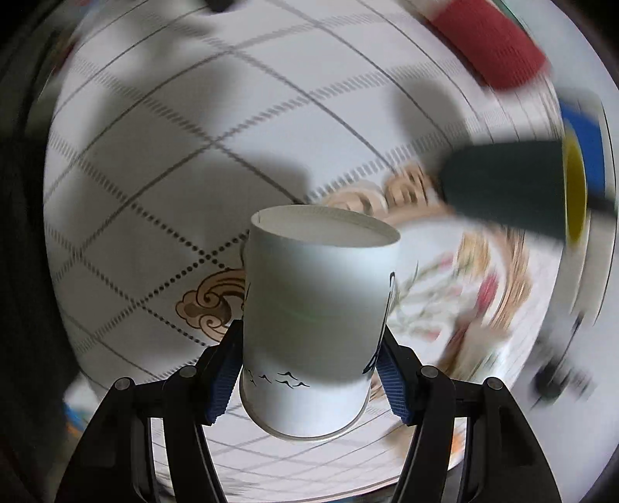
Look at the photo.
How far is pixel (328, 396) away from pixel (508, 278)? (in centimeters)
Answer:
22.4
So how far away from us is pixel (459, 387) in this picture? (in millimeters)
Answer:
65
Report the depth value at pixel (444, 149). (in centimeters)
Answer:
13.0
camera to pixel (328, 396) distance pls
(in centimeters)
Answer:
8.2
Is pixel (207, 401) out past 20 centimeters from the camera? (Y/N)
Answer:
N
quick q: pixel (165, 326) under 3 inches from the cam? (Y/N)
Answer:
N
